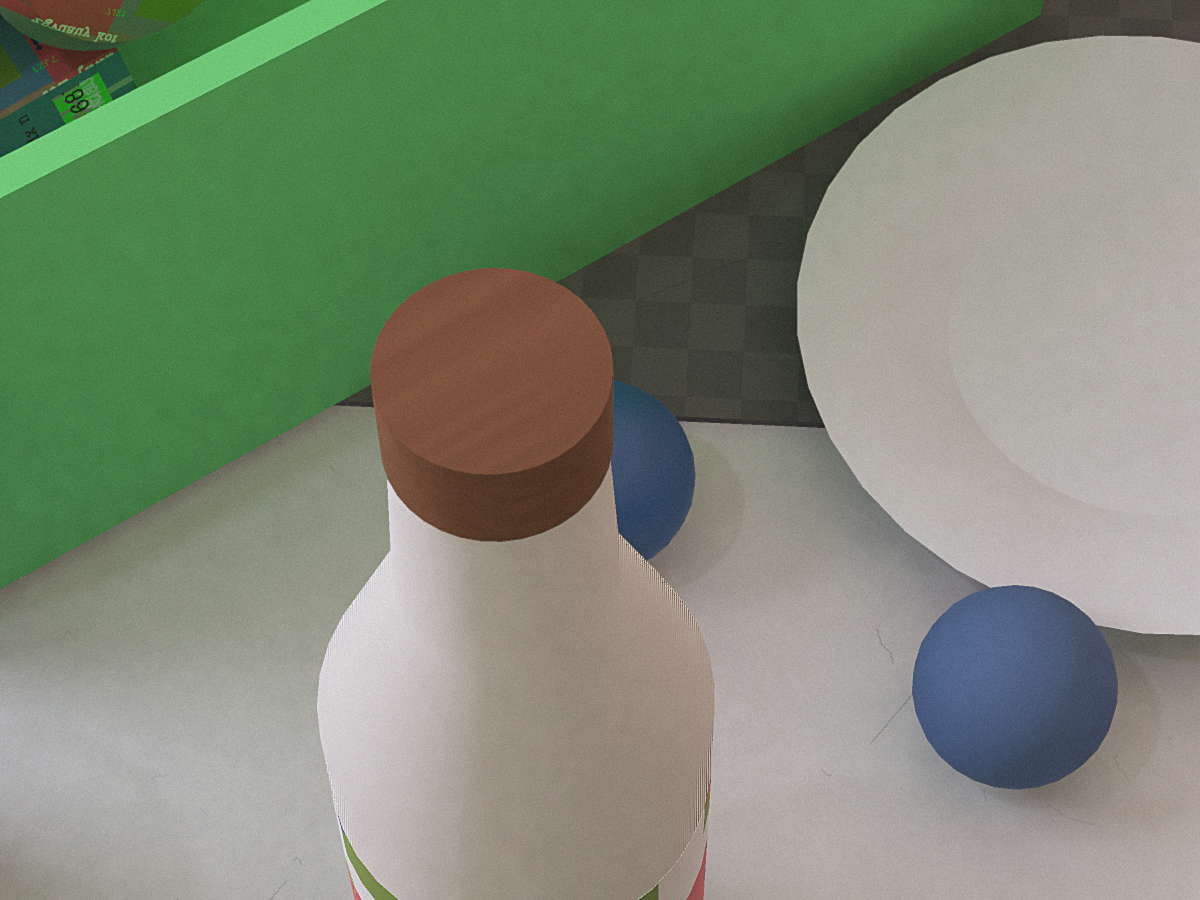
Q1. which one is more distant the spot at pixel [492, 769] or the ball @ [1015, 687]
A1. The ball @ [1015, 687], it's more distant.

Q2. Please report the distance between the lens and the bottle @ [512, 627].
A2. Close to 38.7 cm.

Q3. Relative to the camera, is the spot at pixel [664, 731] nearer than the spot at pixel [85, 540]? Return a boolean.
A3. true

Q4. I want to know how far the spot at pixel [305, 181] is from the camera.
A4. 55.6 cm from the camera.

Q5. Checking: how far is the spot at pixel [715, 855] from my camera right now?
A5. Its depth is about 57.4 cm.

